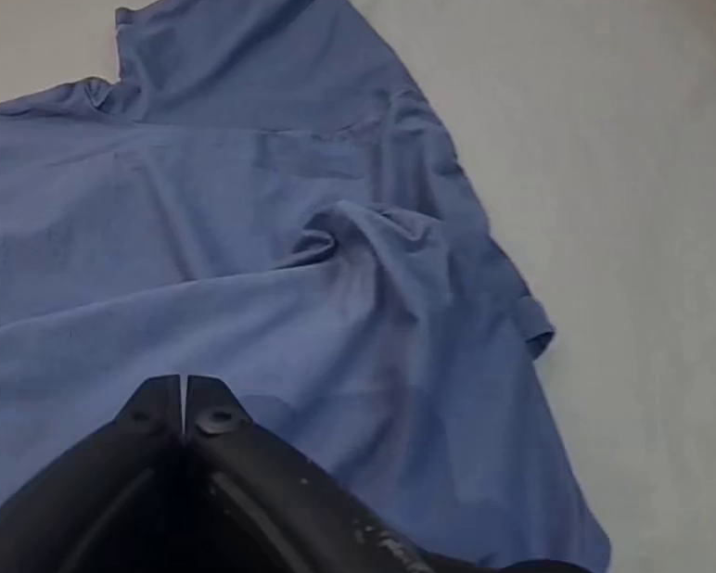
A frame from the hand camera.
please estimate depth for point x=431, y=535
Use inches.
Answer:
About 7.6 inches.
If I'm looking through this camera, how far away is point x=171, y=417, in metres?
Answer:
About 0.088 metres.
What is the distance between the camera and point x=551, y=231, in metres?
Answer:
About 0.276 metres.
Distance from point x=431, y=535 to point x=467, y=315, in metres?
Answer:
About 0.092 metres.
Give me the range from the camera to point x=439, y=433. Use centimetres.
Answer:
About 21.1 centimetres.
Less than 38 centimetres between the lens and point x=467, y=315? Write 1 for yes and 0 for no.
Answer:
1
